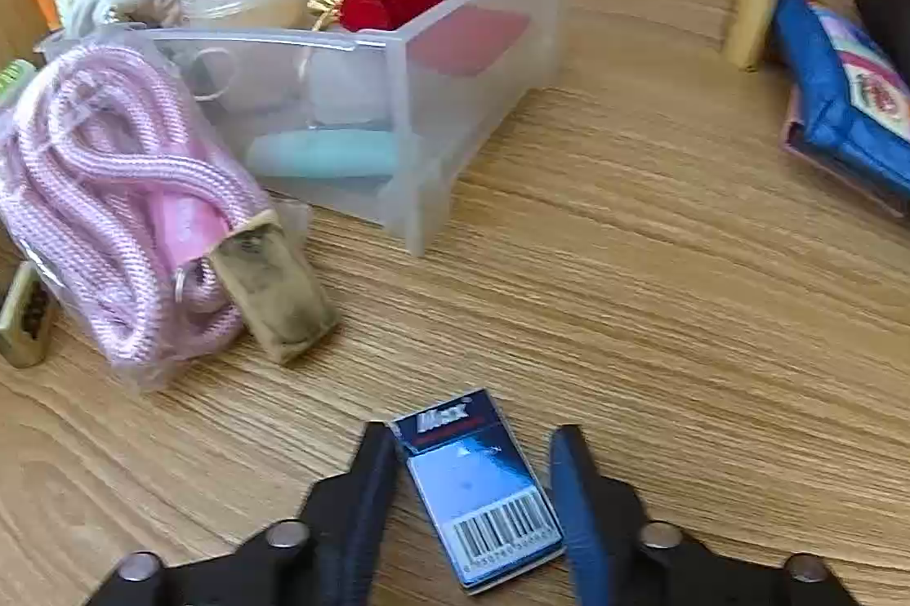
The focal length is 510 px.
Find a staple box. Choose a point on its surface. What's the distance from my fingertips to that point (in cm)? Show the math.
Where the fingertips would meet: at (473, 455), depth: about 12.9 cm
Staple box: at (478, 492), depth: about 11.7 cm
Ahead = object depth - fingertip depth = 11.7 - 12.9 = -1.2 cm
Right of the fingertips: about 0.1 cm
Down from the fingertips: about 0.6 cm
Total distance = sqrt(ahead^2 + right^2 + down^2) = sqrt((-1.2)^2 + 0.1^2 + 0.6^2) = 1.3 cm
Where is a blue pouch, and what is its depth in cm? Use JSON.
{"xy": [878, 115], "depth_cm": 15.9}
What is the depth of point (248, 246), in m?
0.133
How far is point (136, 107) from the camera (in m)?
0.132
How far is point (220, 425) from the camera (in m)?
0.133
